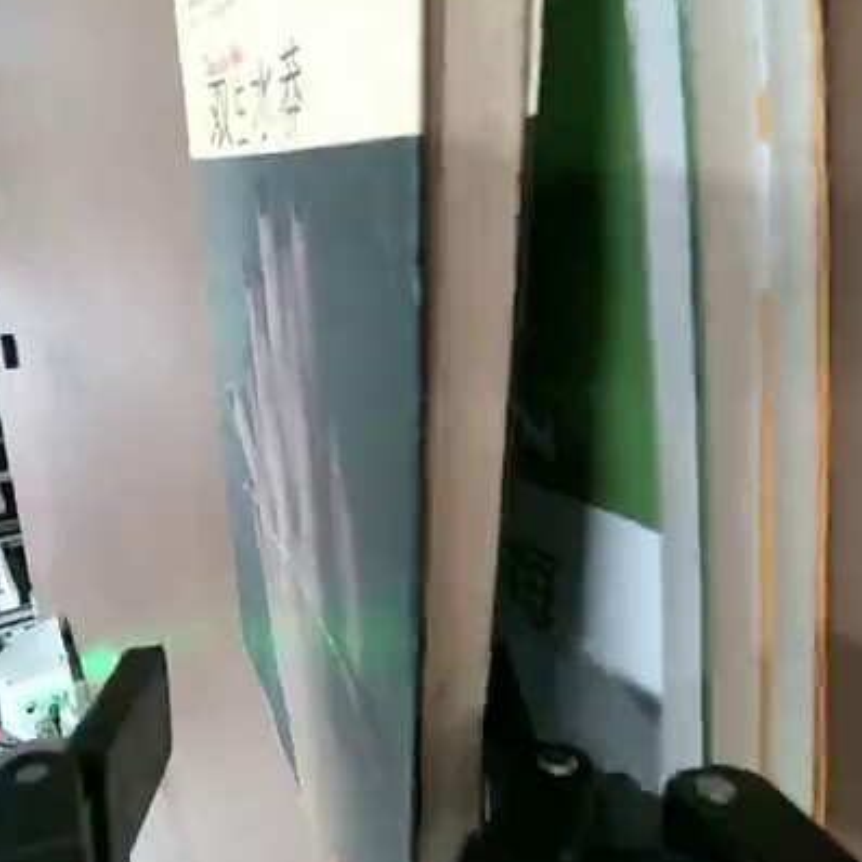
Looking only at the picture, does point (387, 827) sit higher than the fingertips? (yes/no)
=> no
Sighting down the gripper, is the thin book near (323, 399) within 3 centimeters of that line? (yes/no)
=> no
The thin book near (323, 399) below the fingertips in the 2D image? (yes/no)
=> no
